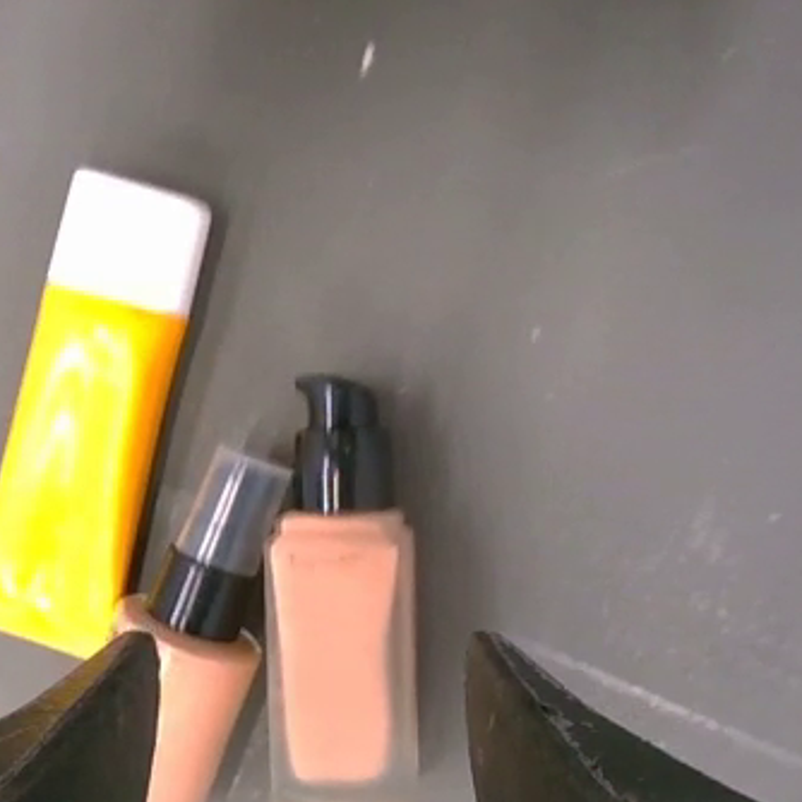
Suppose a hand presses on the camera-view right side of the yellow-orange tube and shoves it sideways; will the yellow-orange tube go toward the gripper or away from the gripper?
A. toward the gripper B. away from the gripper
Answer: B
With col = 1 - int(2 * x / width), which index would the yellow-orange tube get, column 1 or column 0?
A. column 0 B. column 1
Answer: B
